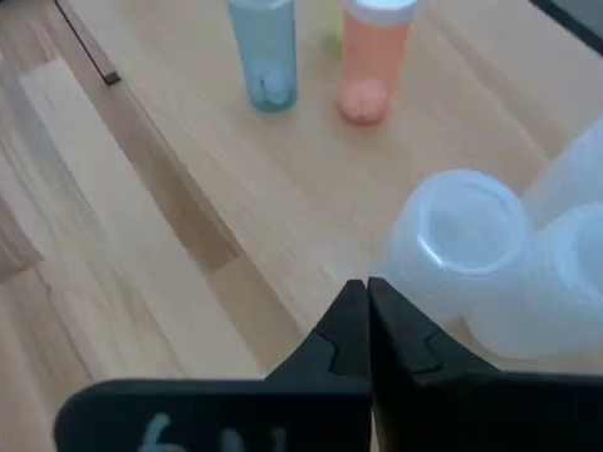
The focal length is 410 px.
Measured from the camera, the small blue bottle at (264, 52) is 15.5 cm away.
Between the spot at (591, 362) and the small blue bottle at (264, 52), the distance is 16.4 cm.
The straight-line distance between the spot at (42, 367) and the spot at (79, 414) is 31.1 cm.
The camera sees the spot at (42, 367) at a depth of 29.0 cm.
